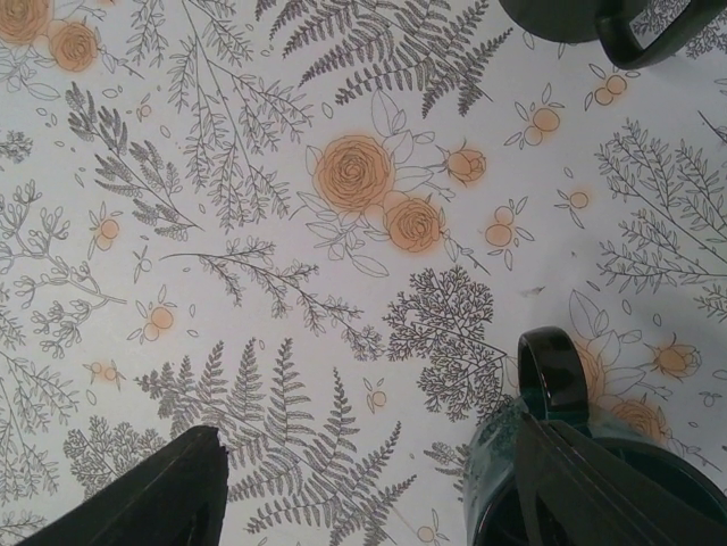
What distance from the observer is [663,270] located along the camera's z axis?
0.233 m

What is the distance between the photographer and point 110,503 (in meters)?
0.064

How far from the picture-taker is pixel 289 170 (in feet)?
0.843

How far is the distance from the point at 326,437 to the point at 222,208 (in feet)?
0.435

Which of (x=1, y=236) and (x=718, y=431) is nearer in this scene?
(x=718, y=431)

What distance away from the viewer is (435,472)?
0.247 m

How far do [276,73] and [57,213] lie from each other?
14.6 cm

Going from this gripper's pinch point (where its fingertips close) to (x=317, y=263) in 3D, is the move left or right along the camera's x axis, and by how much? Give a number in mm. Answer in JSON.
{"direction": "left", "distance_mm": 27}

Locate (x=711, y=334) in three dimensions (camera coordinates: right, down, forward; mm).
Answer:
(168, 30, 230)

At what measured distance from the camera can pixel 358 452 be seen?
0.252 meters

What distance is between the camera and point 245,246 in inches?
10.23

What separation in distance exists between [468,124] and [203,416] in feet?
0.678

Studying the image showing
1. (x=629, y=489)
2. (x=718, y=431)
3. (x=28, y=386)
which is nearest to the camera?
(x=629, y=489)

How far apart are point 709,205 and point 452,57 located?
14.4 centimetres

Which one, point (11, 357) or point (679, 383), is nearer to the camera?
point (679, 383)

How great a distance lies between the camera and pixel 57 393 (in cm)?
27.4

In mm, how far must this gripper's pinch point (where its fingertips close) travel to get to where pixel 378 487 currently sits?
173

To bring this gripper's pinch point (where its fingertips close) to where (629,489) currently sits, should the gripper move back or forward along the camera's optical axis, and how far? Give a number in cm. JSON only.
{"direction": "back", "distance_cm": 3.1}

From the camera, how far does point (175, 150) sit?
0.265m

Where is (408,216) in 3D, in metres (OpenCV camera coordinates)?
(0.023, -0.029, 0.249)

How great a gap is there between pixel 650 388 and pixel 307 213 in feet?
0.628

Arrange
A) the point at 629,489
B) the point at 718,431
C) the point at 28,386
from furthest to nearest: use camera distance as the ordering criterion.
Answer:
the point at 28,386 → the point at 718,431 → the point at 629,489

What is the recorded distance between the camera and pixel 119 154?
269 mm

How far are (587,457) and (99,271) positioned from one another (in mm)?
269

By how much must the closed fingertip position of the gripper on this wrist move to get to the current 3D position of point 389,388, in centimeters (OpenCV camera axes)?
(1.0, 2.4, 15.5)

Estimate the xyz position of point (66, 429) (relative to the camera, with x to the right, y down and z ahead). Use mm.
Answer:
(-167, 88, 273)

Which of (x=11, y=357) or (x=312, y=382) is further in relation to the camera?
(x=11, y=357)
